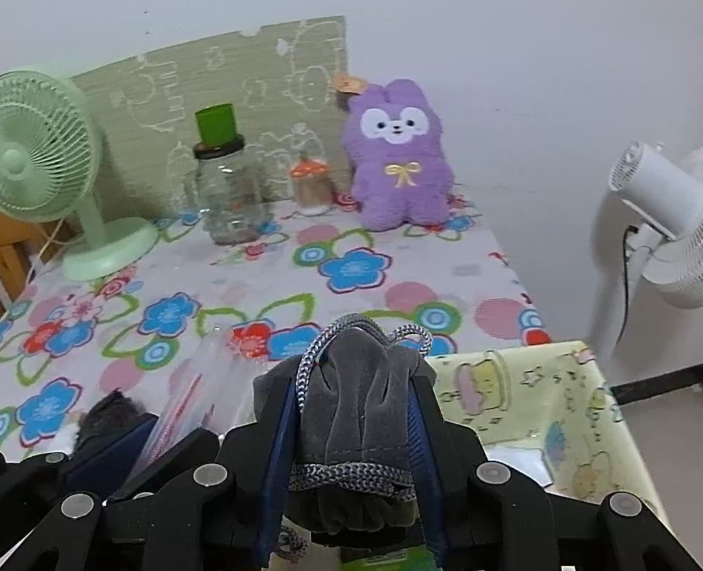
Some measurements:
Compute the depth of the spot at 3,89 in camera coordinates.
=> 0.373 m.
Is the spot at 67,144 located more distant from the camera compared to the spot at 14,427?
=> Yes.
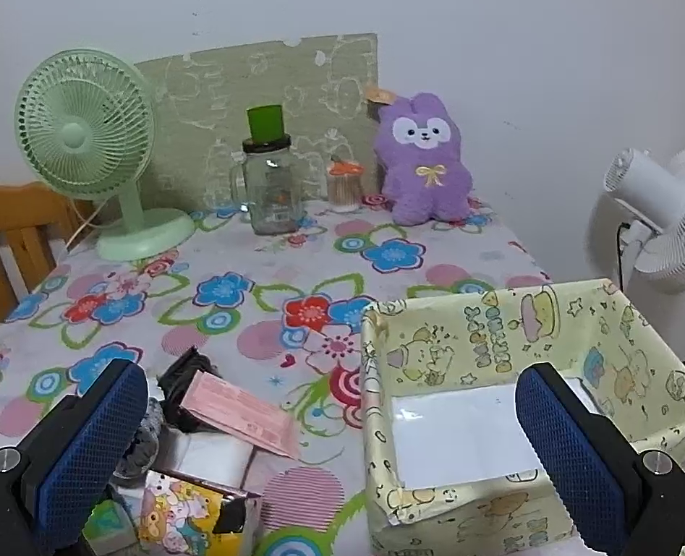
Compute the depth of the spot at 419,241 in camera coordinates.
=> 0.605 m.
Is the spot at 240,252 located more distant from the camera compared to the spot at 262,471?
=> Yes.
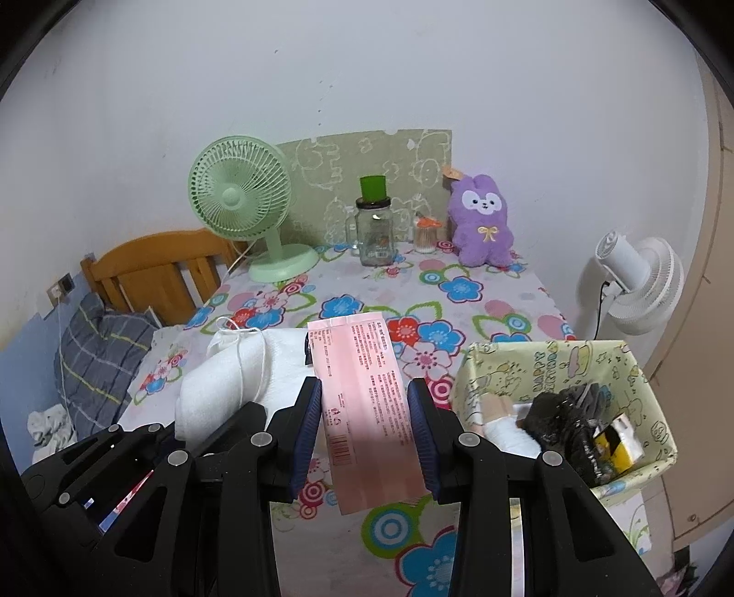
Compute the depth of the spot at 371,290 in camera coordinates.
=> 0.522 m.
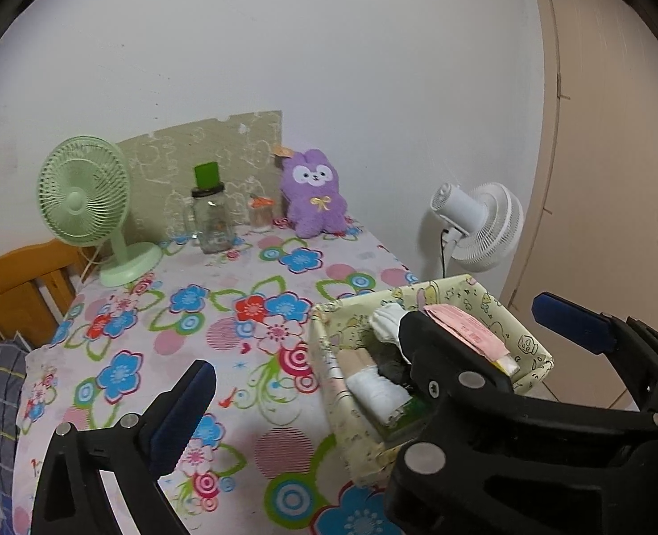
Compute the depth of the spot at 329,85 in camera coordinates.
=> 0.582 m.
